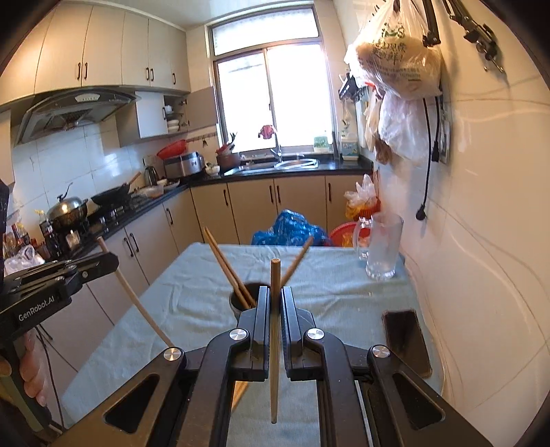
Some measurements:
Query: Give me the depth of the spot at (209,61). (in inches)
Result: 60.7
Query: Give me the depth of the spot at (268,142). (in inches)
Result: 77.2
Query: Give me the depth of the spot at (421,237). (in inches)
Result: 23.8
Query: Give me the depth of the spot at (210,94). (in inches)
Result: 67.9
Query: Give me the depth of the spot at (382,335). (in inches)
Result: 13.2
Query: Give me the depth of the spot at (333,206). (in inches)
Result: 57.9
